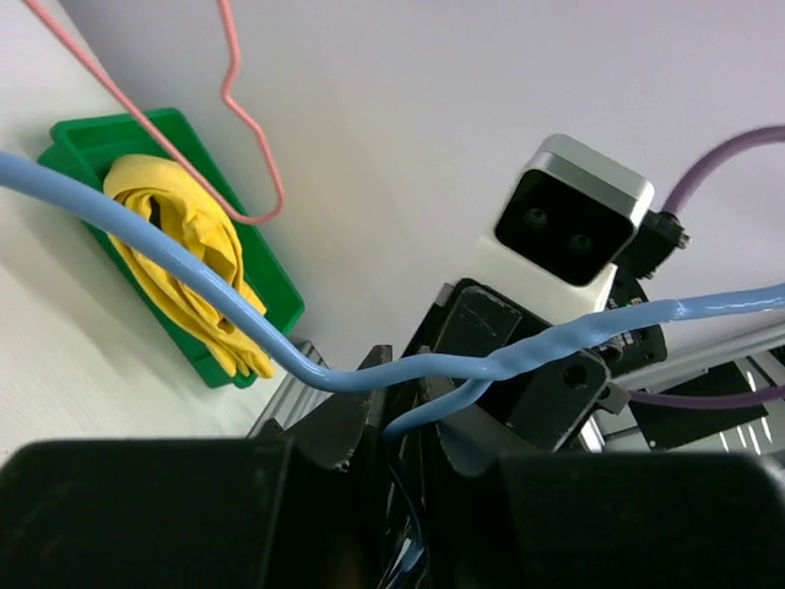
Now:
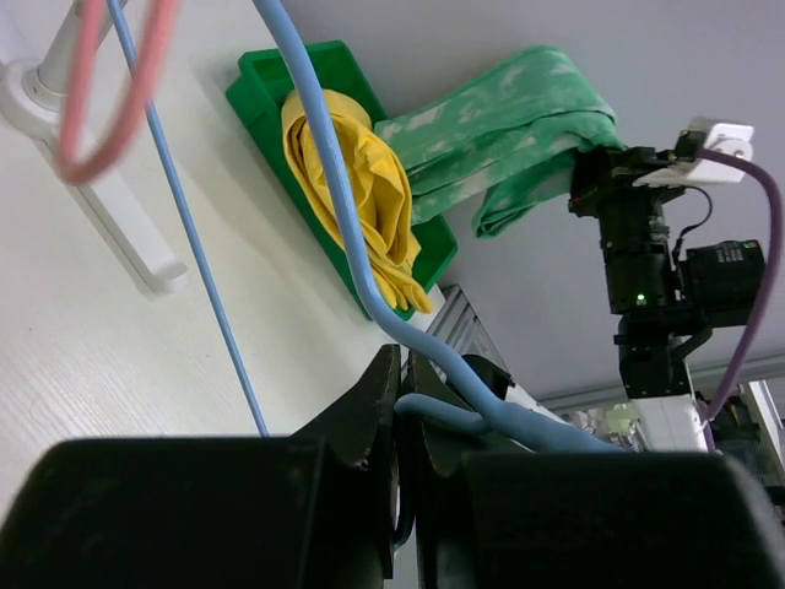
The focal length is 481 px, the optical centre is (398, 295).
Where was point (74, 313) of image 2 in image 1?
out of view
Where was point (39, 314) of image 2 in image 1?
out of view
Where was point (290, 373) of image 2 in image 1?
hidden
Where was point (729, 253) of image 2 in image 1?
moved
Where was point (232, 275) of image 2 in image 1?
[42, 357]
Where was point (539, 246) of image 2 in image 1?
[381, 302]
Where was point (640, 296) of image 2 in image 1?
moved
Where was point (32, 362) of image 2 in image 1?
out of view
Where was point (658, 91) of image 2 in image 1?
[467, 167]
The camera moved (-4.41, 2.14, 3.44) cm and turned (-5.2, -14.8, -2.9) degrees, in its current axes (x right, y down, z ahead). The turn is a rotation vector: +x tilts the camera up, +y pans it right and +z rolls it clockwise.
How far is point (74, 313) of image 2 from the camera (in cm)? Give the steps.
Match in image 1: out of view, so can't triangulate
Estimated depth ≈ 37.6 cm
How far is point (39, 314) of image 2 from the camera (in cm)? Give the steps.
Match in image 1: out of view, so can't triangulate
Estimated depth ≈ 35.7 cm
